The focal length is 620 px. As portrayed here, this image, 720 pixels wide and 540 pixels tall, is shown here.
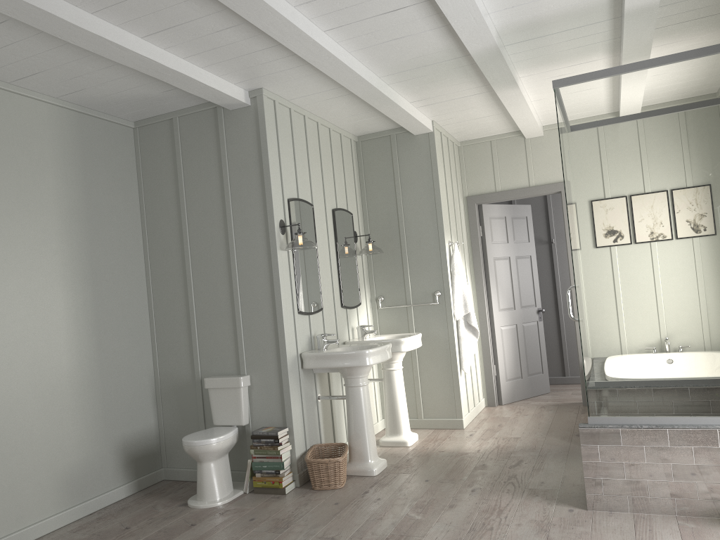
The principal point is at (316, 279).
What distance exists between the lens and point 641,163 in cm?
327

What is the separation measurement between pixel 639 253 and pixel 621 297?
25 cm

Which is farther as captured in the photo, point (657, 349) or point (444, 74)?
point (444, 74)

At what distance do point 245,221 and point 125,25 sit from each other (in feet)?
5.18

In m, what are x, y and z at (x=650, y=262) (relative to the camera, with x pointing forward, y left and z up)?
(3.26, -1.75, 0.09)

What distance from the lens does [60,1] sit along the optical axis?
9.49 feet

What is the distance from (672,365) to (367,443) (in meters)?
2.05

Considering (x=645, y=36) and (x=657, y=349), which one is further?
(x=645, y=36)

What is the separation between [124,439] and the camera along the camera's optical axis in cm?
446

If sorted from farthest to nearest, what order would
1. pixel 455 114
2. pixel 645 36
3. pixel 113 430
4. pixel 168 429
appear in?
pixel 455 114
pixel 168 429
pixel 113 430
pixel 645 36

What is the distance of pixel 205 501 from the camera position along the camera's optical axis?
160 inches

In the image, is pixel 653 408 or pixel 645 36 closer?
pixel 653 408

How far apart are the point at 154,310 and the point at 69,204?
104cm

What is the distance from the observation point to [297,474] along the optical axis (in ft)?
14.0

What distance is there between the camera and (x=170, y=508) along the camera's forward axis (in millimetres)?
4059

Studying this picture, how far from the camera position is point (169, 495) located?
14.3 ft

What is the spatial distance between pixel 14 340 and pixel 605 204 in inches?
137

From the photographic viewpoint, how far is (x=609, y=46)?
417 centimetres

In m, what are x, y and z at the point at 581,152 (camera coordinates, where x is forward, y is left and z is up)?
(3.39, -1.45, 0.70)

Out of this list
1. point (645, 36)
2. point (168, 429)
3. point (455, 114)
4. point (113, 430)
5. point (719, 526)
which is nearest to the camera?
point (719, 526)

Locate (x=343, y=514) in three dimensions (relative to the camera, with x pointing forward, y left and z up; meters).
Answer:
(3.66, -0.16, -1.38)

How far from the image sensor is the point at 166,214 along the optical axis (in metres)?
4.73

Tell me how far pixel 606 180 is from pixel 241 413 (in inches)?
108
